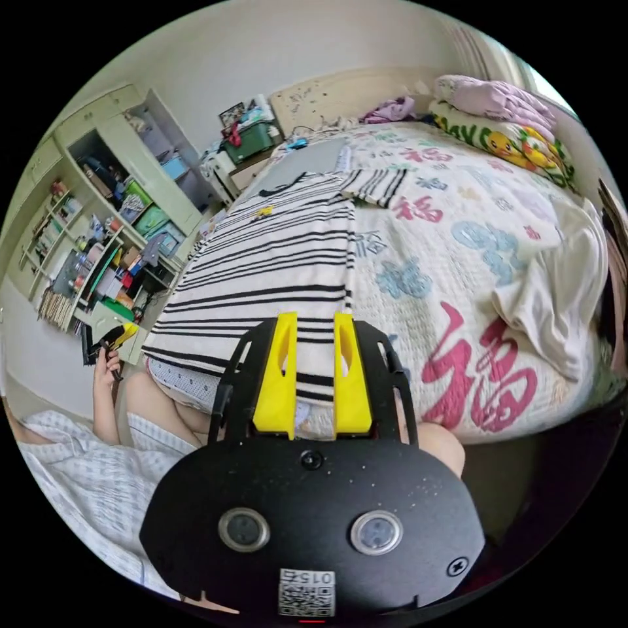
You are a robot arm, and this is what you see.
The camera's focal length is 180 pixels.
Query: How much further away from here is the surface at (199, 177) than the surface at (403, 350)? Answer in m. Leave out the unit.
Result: 2.070
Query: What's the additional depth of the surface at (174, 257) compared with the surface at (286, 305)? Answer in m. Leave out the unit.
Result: 1.794
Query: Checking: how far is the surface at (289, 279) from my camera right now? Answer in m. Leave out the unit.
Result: 0.432
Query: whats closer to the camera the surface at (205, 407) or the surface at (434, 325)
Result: surface at (434, 325)
